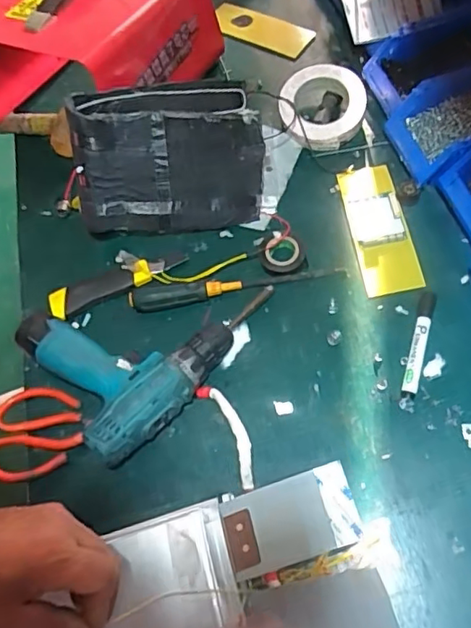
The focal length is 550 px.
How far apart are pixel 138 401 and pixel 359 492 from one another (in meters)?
0.242

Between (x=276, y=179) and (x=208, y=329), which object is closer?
(x=208, y=329)

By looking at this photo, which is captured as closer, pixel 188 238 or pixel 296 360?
pixel 296 360

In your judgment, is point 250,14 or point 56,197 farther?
point 250,14

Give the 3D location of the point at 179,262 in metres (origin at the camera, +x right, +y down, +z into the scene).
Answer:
(-0.071, -0.066, 0.708)

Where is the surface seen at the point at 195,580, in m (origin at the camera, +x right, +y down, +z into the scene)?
(-0.032, 0.227, 0.504)

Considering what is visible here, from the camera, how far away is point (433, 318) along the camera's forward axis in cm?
62.5

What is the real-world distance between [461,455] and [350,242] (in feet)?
0.917

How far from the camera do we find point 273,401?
62.4cm

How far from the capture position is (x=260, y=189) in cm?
72.3

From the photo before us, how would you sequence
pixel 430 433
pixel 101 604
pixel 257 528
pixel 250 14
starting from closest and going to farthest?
pixel 101 604
pixel 257 528
pixel 430 433
pixel 250 14

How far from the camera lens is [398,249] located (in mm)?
672

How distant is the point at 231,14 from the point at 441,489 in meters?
0.816

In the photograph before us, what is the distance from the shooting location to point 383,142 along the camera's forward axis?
75.9cm

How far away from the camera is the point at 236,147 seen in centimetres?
68.7

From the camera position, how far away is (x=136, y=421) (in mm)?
578

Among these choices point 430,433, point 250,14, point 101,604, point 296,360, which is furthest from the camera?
point 250,14

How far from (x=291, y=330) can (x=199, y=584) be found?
27.8 centimetres

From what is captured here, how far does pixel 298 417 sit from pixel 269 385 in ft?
0.159

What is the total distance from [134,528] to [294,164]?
502 millimetres

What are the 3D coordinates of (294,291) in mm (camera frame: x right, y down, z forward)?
(72, -28, 671)

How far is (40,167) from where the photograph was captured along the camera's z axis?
2.700ft

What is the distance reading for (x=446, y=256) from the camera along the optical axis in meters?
0.666
